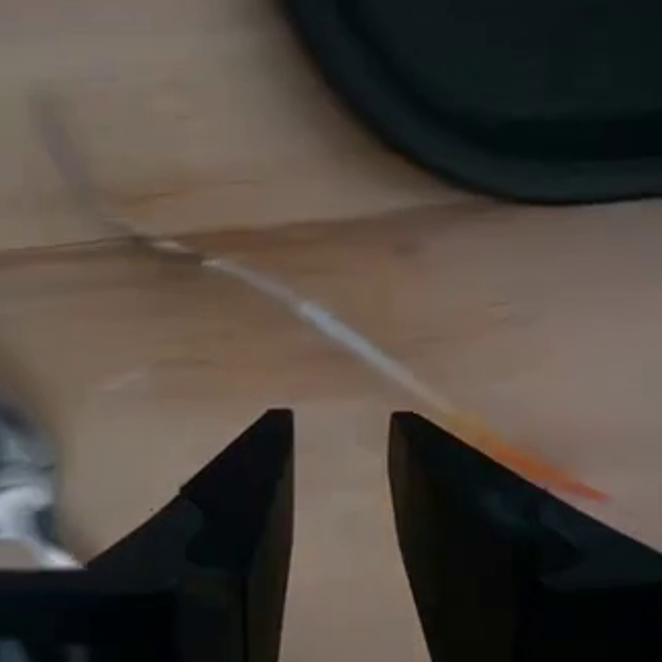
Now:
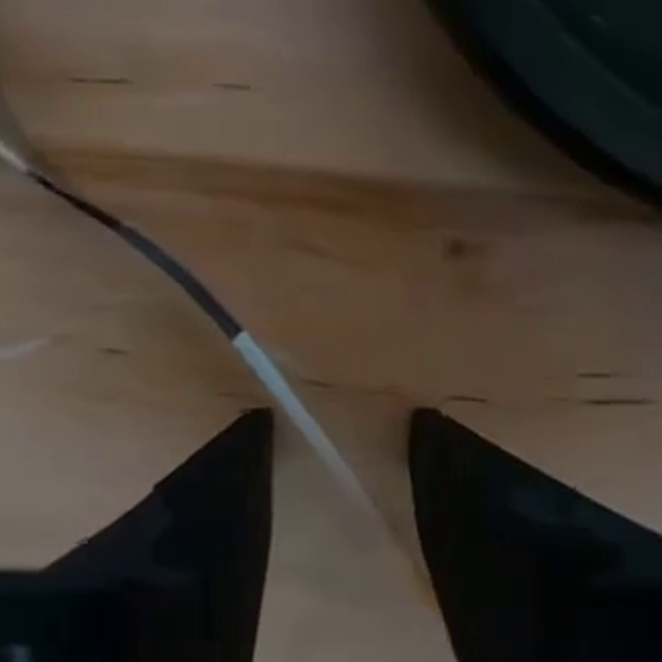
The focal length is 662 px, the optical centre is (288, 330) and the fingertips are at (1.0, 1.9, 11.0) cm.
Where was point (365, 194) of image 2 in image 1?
[337, 230]
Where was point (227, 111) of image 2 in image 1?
[239, 197]
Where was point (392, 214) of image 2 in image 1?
[356, 238]
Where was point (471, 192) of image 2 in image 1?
[400, 212]
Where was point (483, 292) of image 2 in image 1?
[420, 273]
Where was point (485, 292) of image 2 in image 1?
[421, 272]
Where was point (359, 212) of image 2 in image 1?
[336, 241]
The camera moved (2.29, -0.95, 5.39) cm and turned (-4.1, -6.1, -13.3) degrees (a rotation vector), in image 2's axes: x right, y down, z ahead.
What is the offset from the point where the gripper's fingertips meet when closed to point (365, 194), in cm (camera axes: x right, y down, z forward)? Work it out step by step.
Same point in image 1: (337, 230)
Lens distortion: small
With the camera's turn undone = (337, 230) rotated by (4.1, 6.1, 13.3) degrees = (437, 202)
Disparity in x = 437 - 365 = 72 px
Pixels from centre = 437 - 288 = 149 px
Depth = (focal length × move right - pixels from centre × move ahead) / disparity = (662 × 2.29 - 149 × 5.39) / 72 = (1515.98 - 803.11) / 72 = 712.87 / 72 = 9.9 cm
Right of the camera = (x - centre x) × depth / focal length = (365 - 288) × 9.9 / 662 = 1.2 cm
Down from the camera = (y - centre y) × depth / focal length = (194 - 330) × 9.9 / 662 = -2.0 cm
Offset = (right, down, depth) - fingertips = (1.2, -2.0, 9.9) - (1.0, 1.9, 11.0) = (0.2, -3.9, -1.1) cm
Would closing now pinch that exact spot? no
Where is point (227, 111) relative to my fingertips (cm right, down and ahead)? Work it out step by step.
Same point in image 1: (239, 197)
Lens distortion: small
With the camera's turn undone = (239, 197) rotated by (4.1, 6.1, 13.3) degrees = (347, 148)
Disparity in x = 347 - 227 = 120 px
Pixels from centre = 347 - 288 = 59 px
Depth = (focal length × move right - pixels from centre × move ahead) / disparity = (662 × 2.29 - 59 × 5.39) / 120 = (1515.98 - 318.01) / 120 = 1197.97 / 120 = 10.0 cm
Right of the camera = (x - centre x) × depth / focal length = (227 - 288) × 10.0 / 662 = -0.9 cm
Down from the camera = (y - centre y) × depth / focal length = (111 - 330) × 10.0 / 662 = -3.3 cm
Offset = (right, down, depth) - fingertips = (-0.9, -3.3, 10.0) - (1.0, 1.9, 11.0) = (-1.9, -5.2, -1.0) cm
Would closing now pinch that exact spot? no
